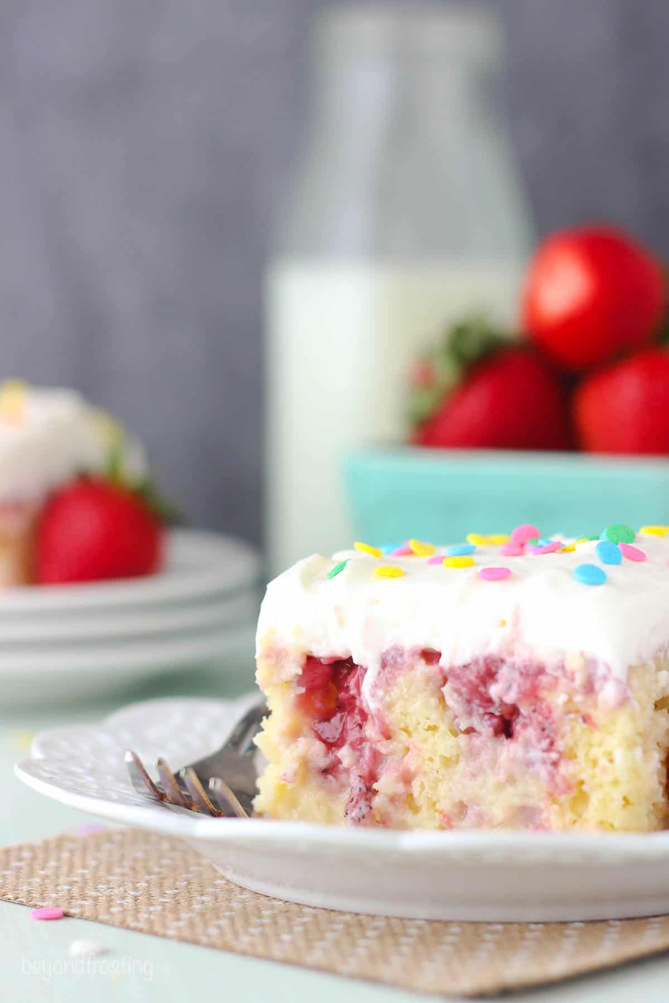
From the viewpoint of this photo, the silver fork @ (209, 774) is 59 cm away.
